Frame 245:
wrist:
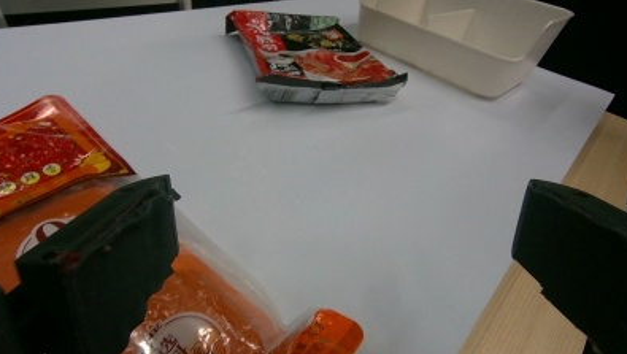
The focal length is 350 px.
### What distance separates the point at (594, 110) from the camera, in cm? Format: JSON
{"result_cm": 43.1}

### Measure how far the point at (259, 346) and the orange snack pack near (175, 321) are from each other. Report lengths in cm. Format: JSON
{"result_cm": 3.5}

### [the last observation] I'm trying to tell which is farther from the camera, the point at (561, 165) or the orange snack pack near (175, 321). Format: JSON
{"result": "point at (561, 165)"}

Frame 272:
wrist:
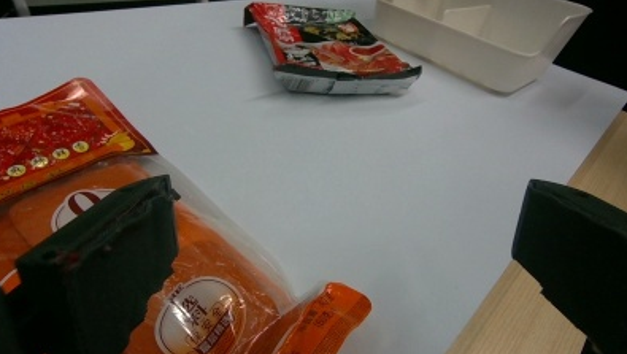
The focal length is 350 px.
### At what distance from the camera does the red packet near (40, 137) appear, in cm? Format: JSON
{"result_cm": 21.5}

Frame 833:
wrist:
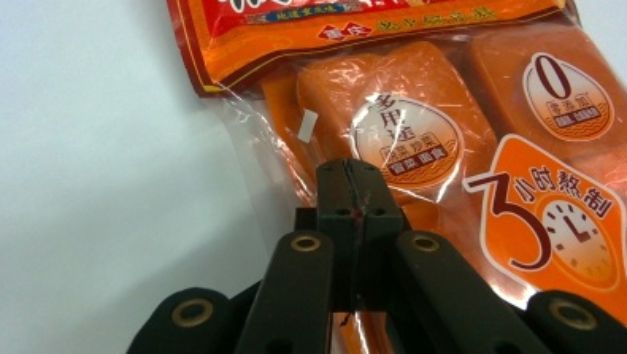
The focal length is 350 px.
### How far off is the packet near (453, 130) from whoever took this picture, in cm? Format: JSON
{"result_cm": 10.1}

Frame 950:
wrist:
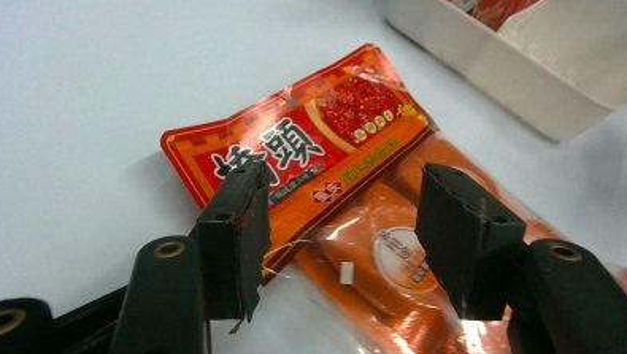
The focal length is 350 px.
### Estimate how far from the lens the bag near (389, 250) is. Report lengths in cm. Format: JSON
{"result_cm": 16.8}

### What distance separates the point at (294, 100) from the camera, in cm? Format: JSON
{"result_cm": 22.4}

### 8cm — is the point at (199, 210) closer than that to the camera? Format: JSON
{"result": false}

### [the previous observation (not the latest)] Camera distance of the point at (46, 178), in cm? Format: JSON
{"result_cm": 11.1}

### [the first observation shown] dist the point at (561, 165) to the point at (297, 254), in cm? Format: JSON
{"result_cm": 27.3}

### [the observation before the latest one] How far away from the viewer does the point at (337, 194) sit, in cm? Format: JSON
{"result_cm": 8.3}

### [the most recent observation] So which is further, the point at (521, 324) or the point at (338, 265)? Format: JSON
{"result": "point at (338, 265)"}

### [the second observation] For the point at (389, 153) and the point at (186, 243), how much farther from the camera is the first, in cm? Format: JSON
{"result_cm": 11.3}

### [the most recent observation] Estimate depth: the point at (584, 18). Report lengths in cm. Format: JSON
{"result_cm": 34.2}

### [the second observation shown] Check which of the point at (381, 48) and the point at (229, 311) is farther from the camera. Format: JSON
{"result": "point at (381, 48)"}

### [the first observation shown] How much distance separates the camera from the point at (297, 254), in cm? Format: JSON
{"result_cm": 19.8}

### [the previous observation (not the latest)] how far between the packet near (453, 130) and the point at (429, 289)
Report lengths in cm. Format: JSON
{"result_cm": 5.6}

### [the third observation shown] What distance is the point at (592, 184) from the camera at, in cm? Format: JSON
{"result_cm": 9.9}

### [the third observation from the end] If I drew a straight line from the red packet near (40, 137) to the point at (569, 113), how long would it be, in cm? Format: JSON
{"result_cm": 50.7}

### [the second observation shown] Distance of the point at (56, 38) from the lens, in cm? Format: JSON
{"result_cm": 34.5}

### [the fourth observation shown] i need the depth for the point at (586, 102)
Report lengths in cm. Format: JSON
{"result_cm": 26.5}

